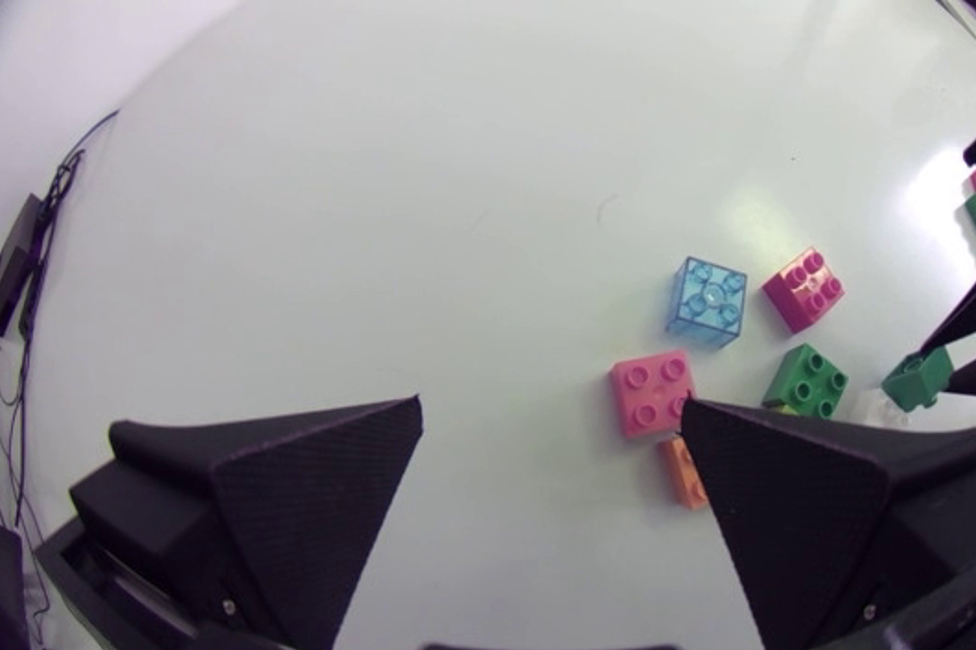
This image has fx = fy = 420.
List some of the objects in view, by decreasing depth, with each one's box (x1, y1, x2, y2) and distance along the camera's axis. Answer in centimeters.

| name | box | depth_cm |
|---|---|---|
| pink toy block | [762, 247, 843, 333] | 17.6 |
| translucent blue toy block | [667, 258, 746, 346] | 17.6 |
| pink toy block | [610, 350, 694, 438] | 16.2 |
| clear toy block | [847, 389, 912, 429] | 16.1 |
| orange toy block | [659, 436, 707, 510] | 14.9 |

